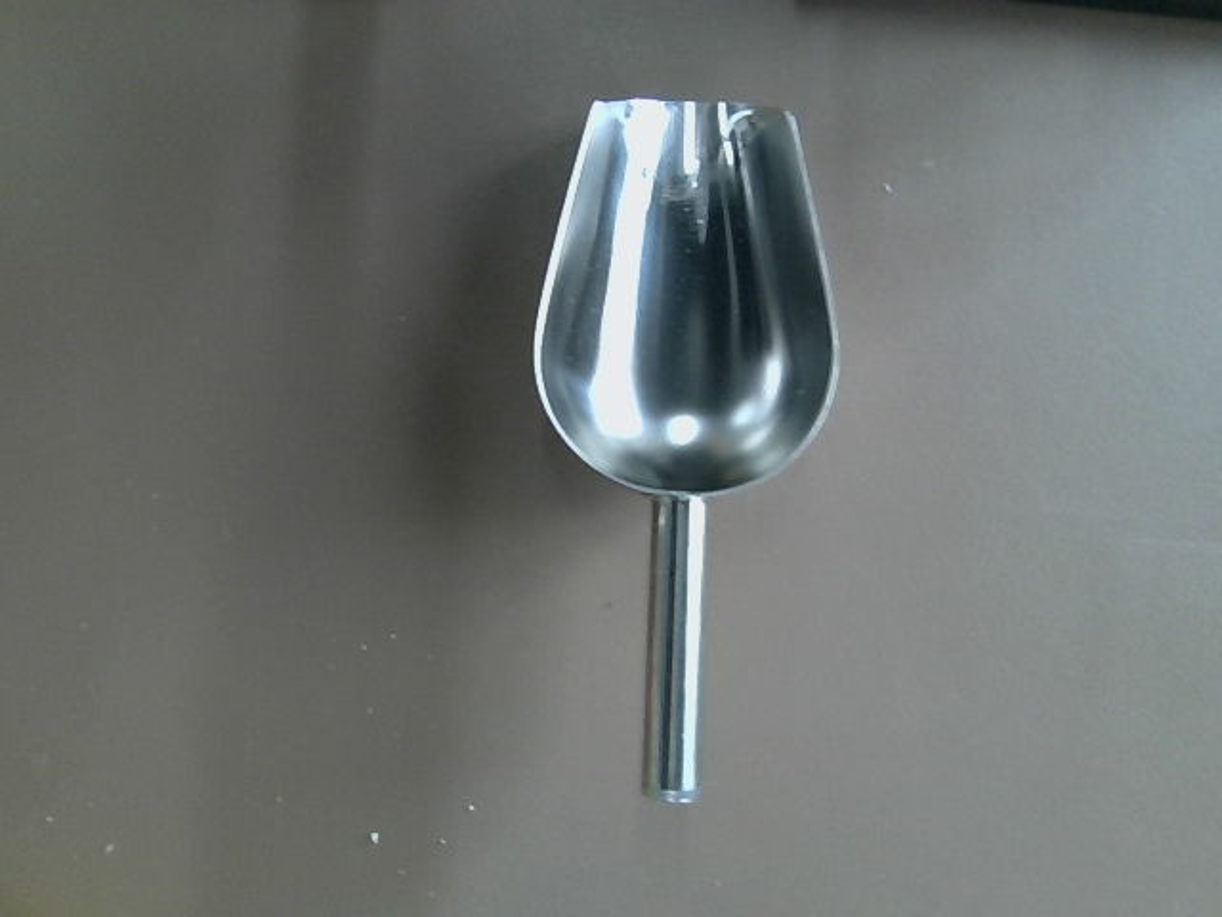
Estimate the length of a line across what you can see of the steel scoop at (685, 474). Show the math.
Real size ≈ 23.4 cm
Endpoints: (685, 102), (685, 801)
Apparent size = 801 - 102 = 699 px
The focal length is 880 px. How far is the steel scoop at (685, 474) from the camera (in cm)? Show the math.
Distance = focal length · real size / apparent size = 880 · 23.4 / 699 = 29.5 cm
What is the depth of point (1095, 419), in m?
0.33
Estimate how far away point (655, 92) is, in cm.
32.1
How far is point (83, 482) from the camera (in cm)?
32.1
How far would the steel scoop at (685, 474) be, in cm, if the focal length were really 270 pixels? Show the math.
Distance = focal length · real size / apparent size = 270 · 23.4 / 699 = 9.0 cm
